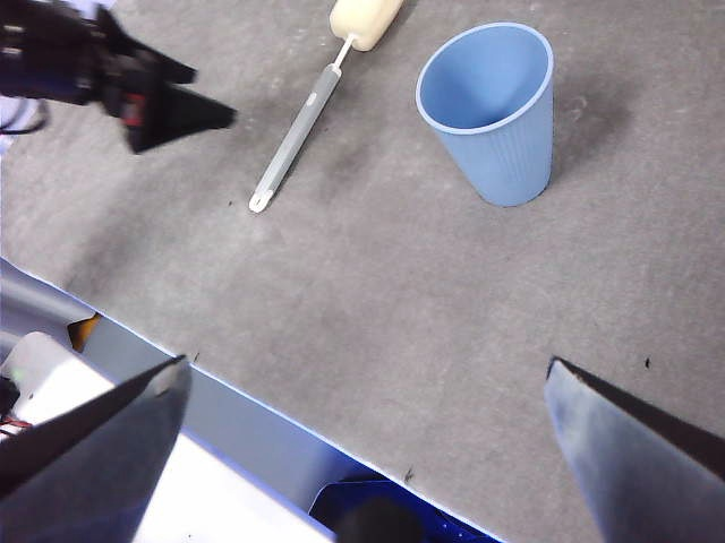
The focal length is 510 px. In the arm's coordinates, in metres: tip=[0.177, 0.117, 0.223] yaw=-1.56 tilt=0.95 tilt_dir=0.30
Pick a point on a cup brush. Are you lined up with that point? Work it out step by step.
Cup brush: pixel (307, 119)
Where the gripper would land if lowered vertically: (501, 483)
Error right in the image ~ -0.144 m
Error up in the image ~ 0.338 m
Image right, in the arm's axes = (cos(yaw), sin(yaw)) = (cos(-1.56), sin(-1.56)) = (0.011, -1.000)
Image up, in the arm's axes = (-sin(yaw), cos(yaw)) = (1.000, 0.011)
Move = error right * image right + error up * image up = -0.144 * (0.011, -1.000) + 0.338 * (1.000, 0.011) = (0.336, 0.148) m
New position = tip + move = (0.177, 0.117) + (0.336, 0.148) = (0.513, 0.265) m
Distance to move = sqrt(0.336**2 + 0.148**2) = 0.367 m
Lined up (within 0.02 m)? 0.367 >= 0.02, so no
